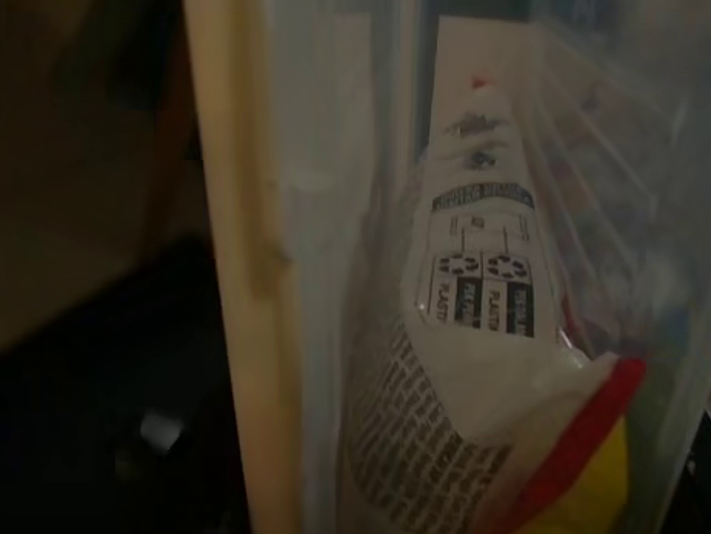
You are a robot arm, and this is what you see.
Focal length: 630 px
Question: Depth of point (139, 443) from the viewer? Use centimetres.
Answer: 82.8 cm.

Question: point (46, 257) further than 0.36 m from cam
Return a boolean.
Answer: True

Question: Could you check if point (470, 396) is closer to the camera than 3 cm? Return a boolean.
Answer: False

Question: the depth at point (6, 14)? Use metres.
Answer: 0.979 m.

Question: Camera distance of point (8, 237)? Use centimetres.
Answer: 88.8 cm.

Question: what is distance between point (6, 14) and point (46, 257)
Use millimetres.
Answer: 382 mm.

